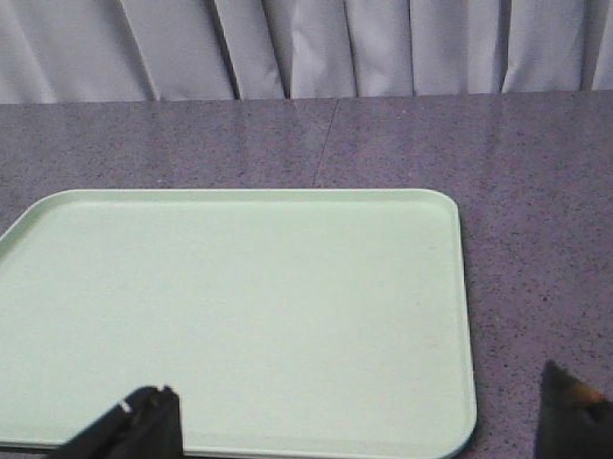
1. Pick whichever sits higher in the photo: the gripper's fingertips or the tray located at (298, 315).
The tray located at (298, 315) is higher in the photo.
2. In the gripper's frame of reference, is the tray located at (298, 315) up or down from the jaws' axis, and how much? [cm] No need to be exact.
Move 10cm down.
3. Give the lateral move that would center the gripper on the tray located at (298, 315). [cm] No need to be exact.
About 4cm to the left.
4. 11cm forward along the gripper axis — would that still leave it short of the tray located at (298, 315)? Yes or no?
yes
